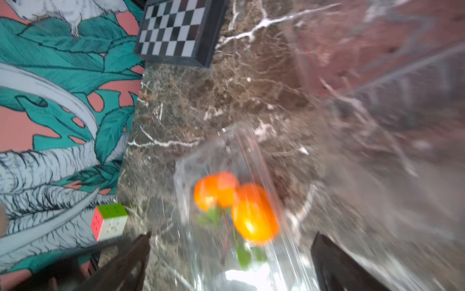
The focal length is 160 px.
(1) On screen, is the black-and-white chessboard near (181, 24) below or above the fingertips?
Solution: above
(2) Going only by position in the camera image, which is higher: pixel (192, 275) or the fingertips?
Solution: the fingertips
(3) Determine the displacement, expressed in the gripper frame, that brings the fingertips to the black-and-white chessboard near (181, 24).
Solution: left by 98mm, then up by 149mm, then forward by 323mm
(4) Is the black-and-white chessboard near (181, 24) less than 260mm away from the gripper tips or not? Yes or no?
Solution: no
